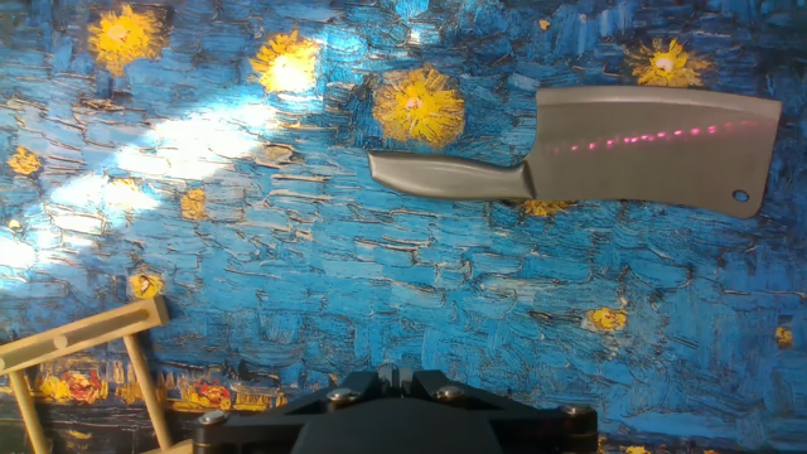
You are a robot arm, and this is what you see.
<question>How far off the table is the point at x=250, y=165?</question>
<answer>~0.0 cm.</answer>
